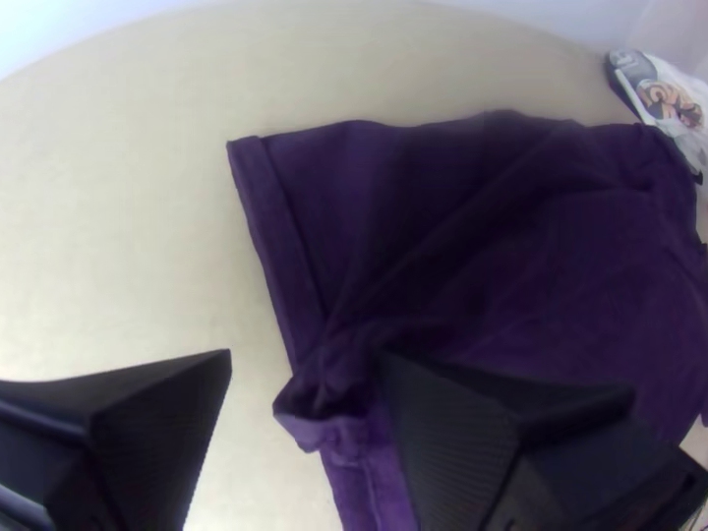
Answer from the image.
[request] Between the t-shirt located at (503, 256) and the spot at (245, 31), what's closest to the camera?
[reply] the t-shirt located at (503, 256)
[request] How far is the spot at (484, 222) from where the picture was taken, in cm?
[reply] I'd say 16.5 centimeters.
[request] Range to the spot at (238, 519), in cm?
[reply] Around 10.8 centimeters.
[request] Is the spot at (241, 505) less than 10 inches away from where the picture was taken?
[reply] Yes
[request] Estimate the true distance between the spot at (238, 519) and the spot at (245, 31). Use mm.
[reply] It's about 349 millimeters.
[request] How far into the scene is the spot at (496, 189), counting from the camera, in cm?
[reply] 17.3 centimeters, roughly.
